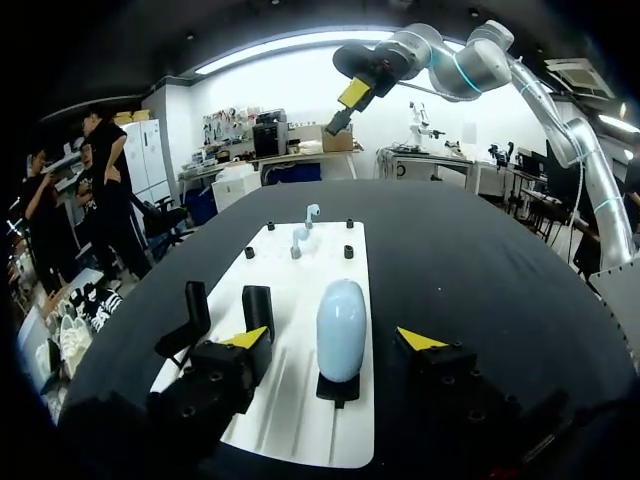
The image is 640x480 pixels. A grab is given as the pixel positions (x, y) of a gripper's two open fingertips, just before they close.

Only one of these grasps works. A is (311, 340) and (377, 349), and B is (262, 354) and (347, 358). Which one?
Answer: A

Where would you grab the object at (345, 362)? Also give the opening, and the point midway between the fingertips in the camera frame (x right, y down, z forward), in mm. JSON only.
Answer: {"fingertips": [[299, 346], [385, 350]], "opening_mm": 46, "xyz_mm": [4, 51, 103]}

